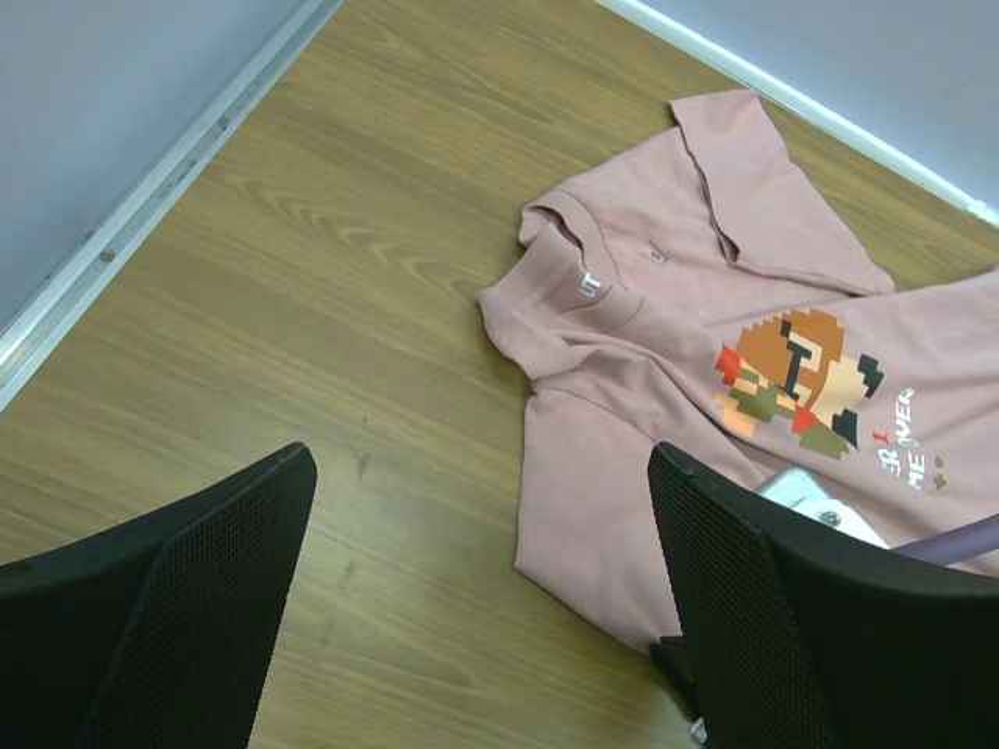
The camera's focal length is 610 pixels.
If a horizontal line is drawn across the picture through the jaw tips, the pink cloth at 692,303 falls above it.
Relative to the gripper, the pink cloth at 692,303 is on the right.
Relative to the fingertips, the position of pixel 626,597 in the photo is lower.
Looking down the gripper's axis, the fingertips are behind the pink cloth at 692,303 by 0.236 metres.
